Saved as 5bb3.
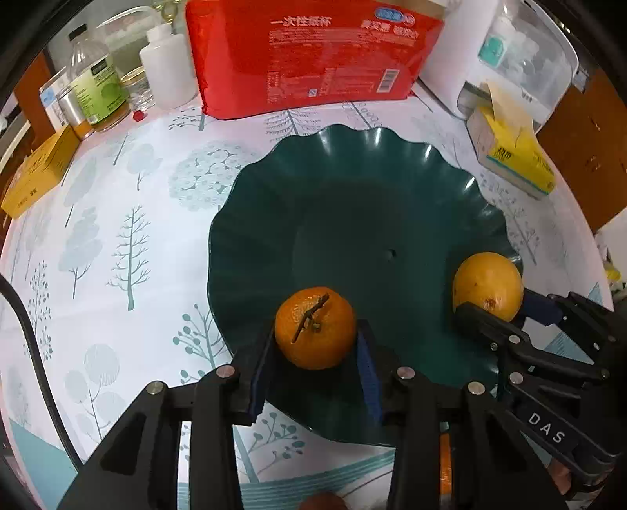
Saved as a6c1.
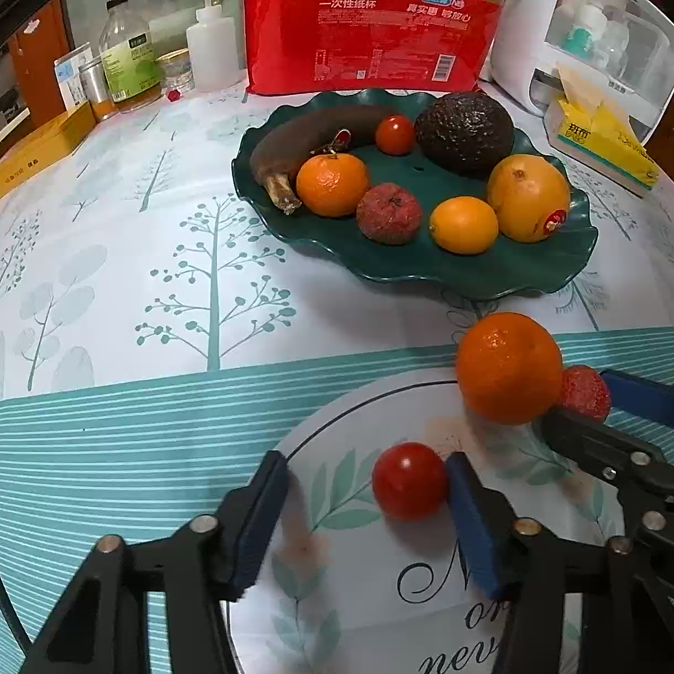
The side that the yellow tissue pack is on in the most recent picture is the right.
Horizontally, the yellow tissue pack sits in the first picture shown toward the right.
